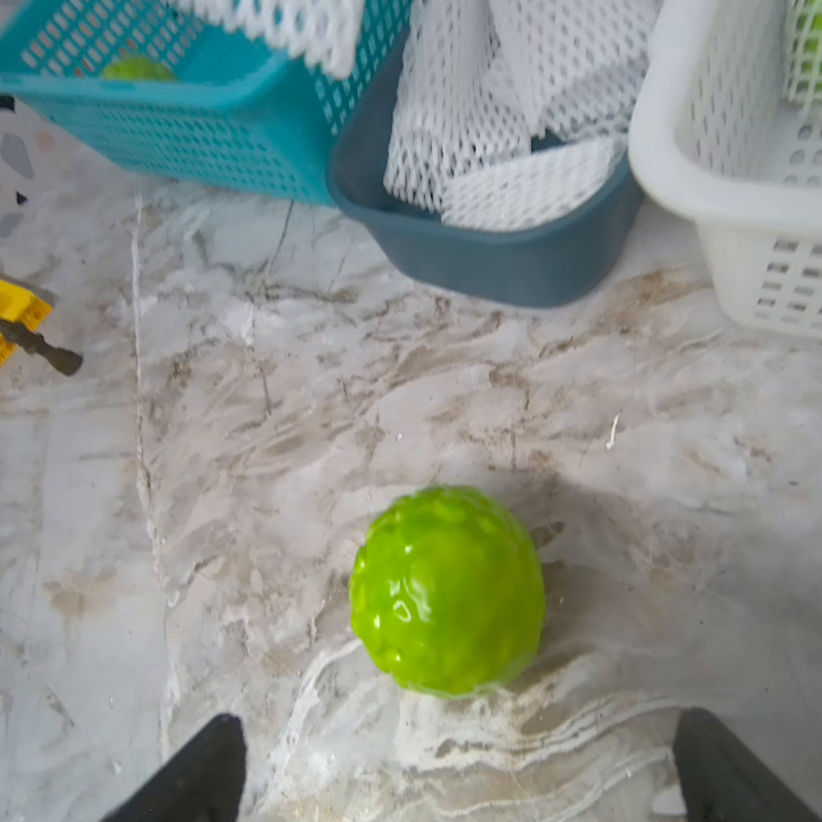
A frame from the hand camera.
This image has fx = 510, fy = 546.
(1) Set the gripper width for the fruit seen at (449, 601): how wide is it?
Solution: ~7.0 centimeters.
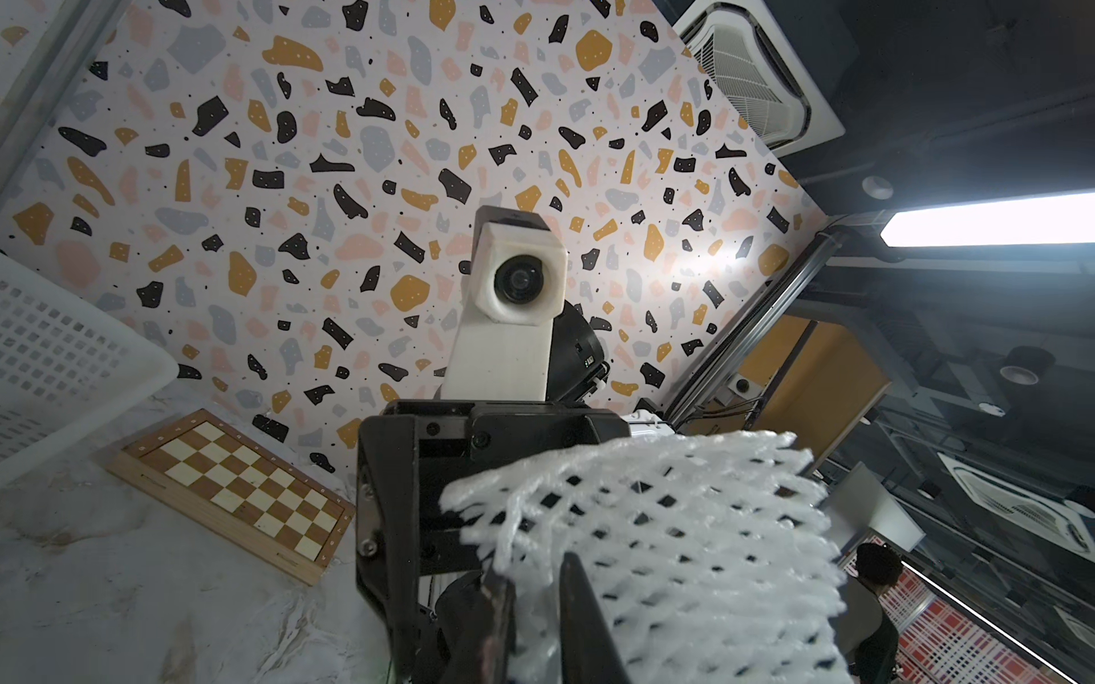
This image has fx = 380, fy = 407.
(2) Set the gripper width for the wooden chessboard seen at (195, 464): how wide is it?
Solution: ~11.3 centimeters.
